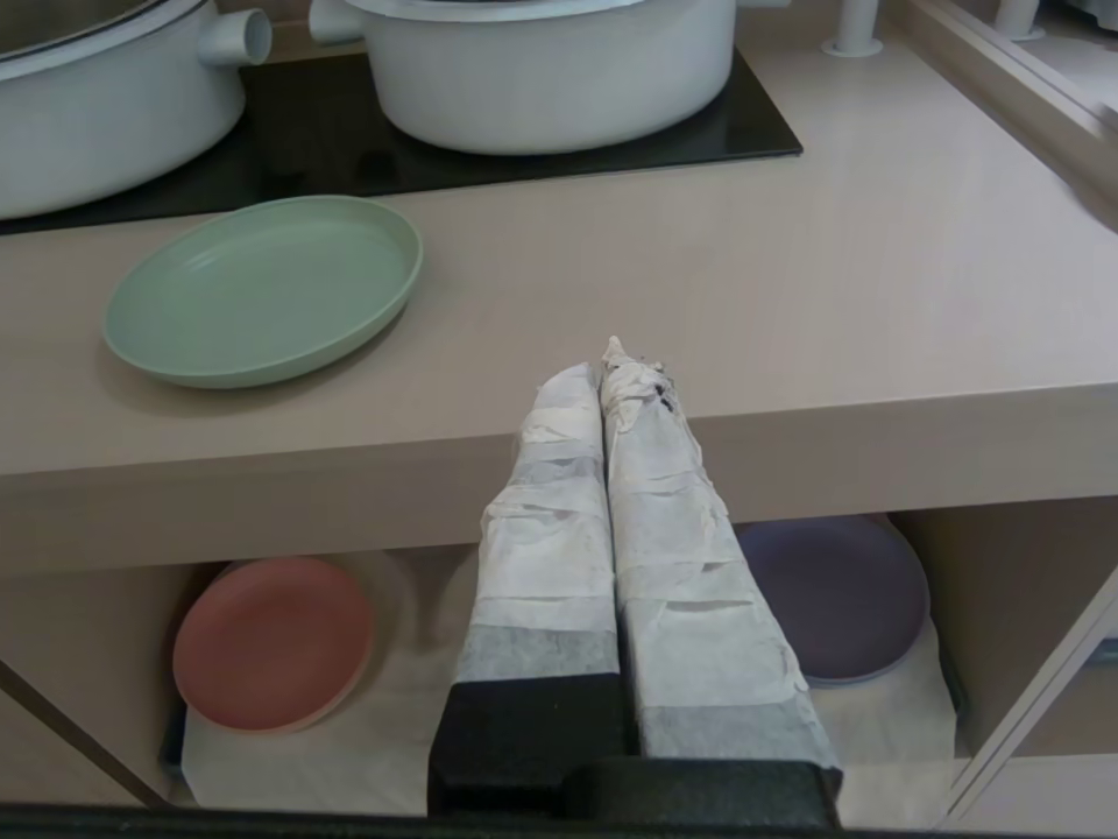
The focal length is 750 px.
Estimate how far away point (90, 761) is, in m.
0.623
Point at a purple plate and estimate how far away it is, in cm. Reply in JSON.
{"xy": [837, 569], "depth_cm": 72.5}
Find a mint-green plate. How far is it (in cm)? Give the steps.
Pixel: (268, 293)
Edges: (110, 346), (420, 242)
Size in the image = √((420 − 110)² + (346 − 242)²) = 327 px
Real size ≈ 18.9 cm
Depth = focal length × real size ÷ size in the image = 750 × 18.9 ÷ 327 = 43.3 cm
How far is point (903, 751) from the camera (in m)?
0.664
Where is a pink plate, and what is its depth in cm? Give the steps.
Pixel: (278, 625)
Edges: (176, 643), (372, 643)
Size in the image = 372 − 176 = 196 px
Real size ≈ 19.4 cm
Depth = focal length × real size ÷ size in the image = 750 × 19.4 ÷ 196 = 74.2 cm
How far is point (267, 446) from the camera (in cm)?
36.9
